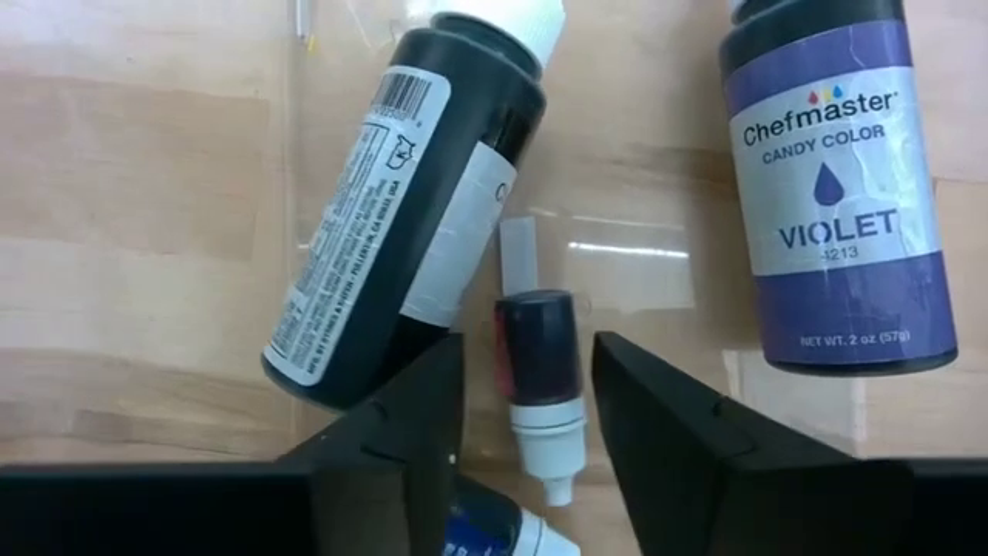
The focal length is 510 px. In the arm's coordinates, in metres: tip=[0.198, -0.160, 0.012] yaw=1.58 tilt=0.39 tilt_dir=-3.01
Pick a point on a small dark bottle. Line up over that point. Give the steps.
Small dark bottle: at (537, 371)
Spot straight below the gripper: (538, 360)
Error right in the image ~ 0.000 m
Error up in the image ~ -0.002 m
Image right, in the arm's axes = (cos(yaw), sin(yaw)) = (cos(1.58), sin(1.58)) = (-0.009, 1.000)
Image up, in the arm's axes = (-sin(yaw), cos(yaw)) = (-1.000, -0.009)
Move = error right * image right + error up * image up = 0.000 * (-0.009, 1.000) + (-0.002) * (-1.000, -0.009) = (0.002, 0.000) m
Target = tip + move = (0.198, -0.160) + (0.002, 0.000) = (0.200, -0.160) m
Length of the move = sqrt(0.002**2 + 0.000**2) = 0.002 m
Lined up before moving (within 0.02 m)? 0.002 < 0.02, so yes
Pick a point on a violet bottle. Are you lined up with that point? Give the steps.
Violet bottle: at (842, 184)
Spot straight below the gripper: (538, 360)
Error right in the image ~ 0.060 m
Error up in the image ~ 0.036 m
Image right, in the arm's axes = (cos(yaw), sin(yaw)) = (cos(1.58), sin(1.58)) = (-0.009, 1.000)
Image up, in the arm's axes = (-sin(yaw), cos(yaw)) = (-1.000, -0.009)
Move = error right * image right + error up * image up = 0.060 * (-0.009, 1.000) + 0.036 * (-1.000, -0.009) = (-0.037, 0.060) m
Target = tip + move = (0.198, -0.160) + (-0.037, 0.060) = (0.161, -0.100) m
Length of the move = sqrt((-0.037)**2 + 0.060**2) = 0.070 m
Lined up (within 0.02 m)? 0.070 >= 0.02, so no
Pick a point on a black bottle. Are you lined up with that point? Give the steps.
Black bottle: at (411, 216)
Spot straight below the gripper: (538, 360)
Error right in the image ~ -0.024 m
Error up in the image ~ 0.029 m
Image right, in the arm's axes = (cos(yaw), sin(yaw)) = (cos(1.58), sin(1.58)) = (-0.009, 1.000)
Image up, in the arm's axes = (-sin(yaw), cos(yaw)) = (-1.000, -0.009)
Move = error right * image right + error up * image up = -0.024 * (-0.009, 1.000) + 0.029 * (-1.000, -0.009) = (-0.029, -0.024) m
Target = tip + move = (0.198, -0.160) + (-0.029, -0.024) = (0.169, -0.184) m
Length of the move = sqrt((-0.029)**2 + (-0.024)**2) = 0.038 m
Lined up (within 0.02 m)? 0.038 >= 0.02, so no
